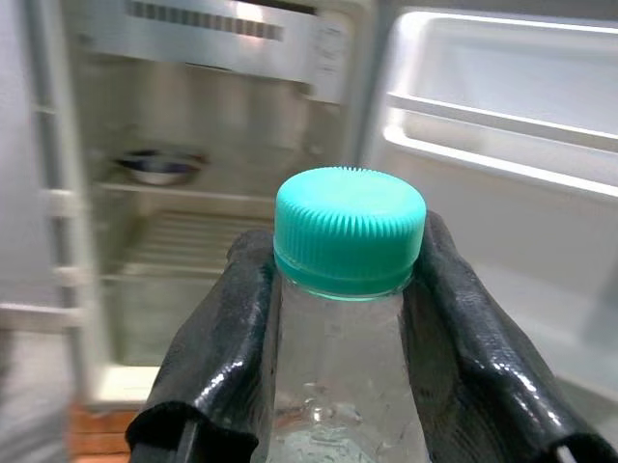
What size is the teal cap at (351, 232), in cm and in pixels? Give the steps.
Physical size ~ 2.8 cm
Edge pixels: (275, 224), (420, 241)
Size in pixels = sqrt((420 - 275)**2 + (241 - 224)**2) = 146 px
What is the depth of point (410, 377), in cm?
7.9
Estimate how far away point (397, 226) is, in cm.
6.8
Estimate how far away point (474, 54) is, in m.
0.422
